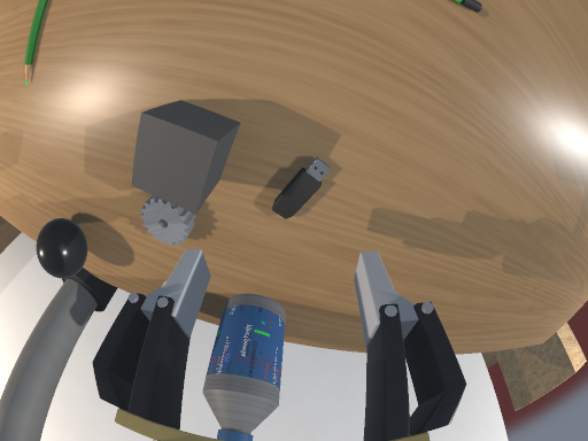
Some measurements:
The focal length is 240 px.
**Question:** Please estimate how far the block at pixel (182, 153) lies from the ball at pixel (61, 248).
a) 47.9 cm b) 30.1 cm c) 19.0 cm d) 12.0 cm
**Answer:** c) 19.0 cm

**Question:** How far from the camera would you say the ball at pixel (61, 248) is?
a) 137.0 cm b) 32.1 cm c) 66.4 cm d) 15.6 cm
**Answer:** d) 15.6 cm

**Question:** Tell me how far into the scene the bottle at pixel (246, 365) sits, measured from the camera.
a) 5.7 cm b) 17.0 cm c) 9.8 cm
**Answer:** b) 17.0 cm

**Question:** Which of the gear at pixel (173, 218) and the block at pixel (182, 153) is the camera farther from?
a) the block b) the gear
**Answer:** b) the gear

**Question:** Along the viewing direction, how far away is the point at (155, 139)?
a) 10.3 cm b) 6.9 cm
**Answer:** a) 10.3 cm

